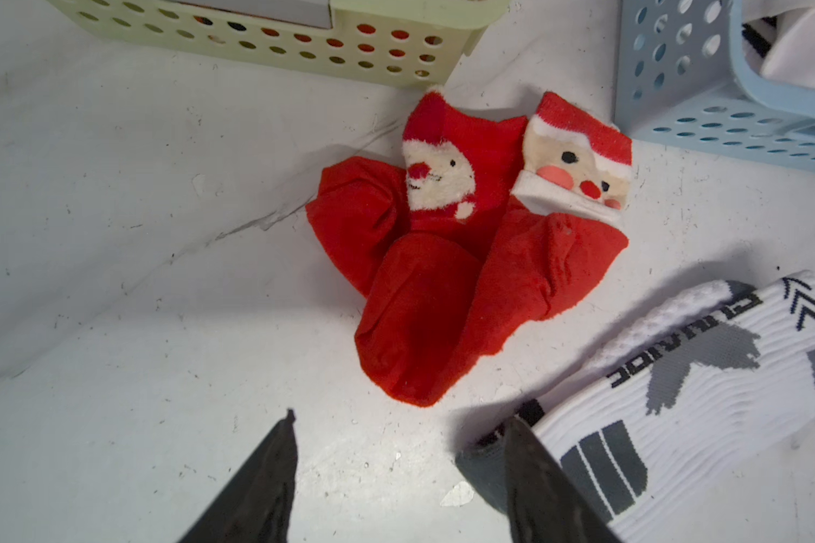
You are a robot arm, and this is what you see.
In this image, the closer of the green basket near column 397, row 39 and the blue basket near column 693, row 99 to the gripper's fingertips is the green basket.
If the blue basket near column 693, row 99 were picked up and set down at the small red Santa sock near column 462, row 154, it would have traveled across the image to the left.
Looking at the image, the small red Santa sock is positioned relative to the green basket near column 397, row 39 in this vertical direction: down.
